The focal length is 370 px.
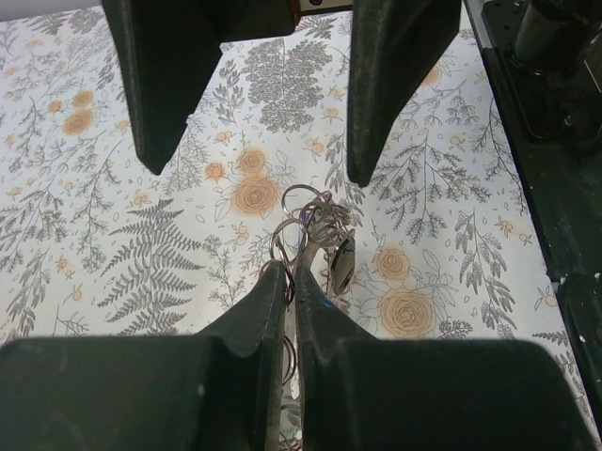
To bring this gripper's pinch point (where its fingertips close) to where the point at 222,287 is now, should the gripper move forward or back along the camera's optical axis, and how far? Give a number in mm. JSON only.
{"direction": "forward", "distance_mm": 166}

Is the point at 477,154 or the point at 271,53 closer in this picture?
the point at 477,154

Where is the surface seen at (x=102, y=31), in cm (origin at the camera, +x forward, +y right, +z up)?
(53.2, -27.9, 28.8)

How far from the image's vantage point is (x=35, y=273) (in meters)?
0.36

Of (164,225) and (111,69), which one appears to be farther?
(111,69)

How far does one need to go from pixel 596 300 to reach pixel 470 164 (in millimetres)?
141

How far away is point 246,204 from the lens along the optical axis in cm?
35.0

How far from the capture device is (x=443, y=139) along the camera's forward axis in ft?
1.13

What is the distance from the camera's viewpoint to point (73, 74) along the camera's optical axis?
495mm

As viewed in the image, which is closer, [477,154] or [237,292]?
[237,292]

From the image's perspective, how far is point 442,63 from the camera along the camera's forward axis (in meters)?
0.39

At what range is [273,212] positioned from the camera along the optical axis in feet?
1.12

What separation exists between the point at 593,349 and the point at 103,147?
0.49 m

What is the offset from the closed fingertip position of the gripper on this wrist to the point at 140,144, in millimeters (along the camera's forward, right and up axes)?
(-18, -53, 48)

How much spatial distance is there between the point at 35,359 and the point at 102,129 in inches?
18.50

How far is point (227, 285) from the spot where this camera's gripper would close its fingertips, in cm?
17.8

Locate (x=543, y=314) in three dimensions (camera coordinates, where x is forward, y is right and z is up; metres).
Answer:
(0.263, 0.180, -0.062)

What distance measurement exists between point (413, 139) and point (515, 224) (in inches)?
4.66

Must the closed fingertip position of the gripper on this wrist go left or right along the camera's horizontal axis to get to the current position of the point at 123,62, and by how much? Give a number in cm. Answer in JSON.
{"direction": "left", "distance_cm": 5.7}

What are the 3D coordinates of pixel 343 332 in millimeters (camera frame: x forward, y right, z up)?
(81, 11, -23)

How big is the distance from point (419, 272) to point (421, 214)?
52 mm

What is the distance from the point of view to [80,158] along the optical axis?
418 millimetres

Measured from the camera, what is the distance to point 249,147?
0.38 m

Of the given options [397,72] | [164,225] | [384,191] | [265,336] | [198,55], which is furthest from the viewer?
[164,225]

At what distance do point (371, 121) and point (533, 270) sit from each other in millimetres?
248

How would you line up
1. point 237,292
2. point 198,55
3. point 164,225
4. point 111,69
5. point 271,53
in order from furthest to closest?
point 111,69 → point 271,53 → point 164,225 → point 237,292 → point 198,55

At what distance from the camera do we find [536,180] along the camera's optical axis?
0.31m
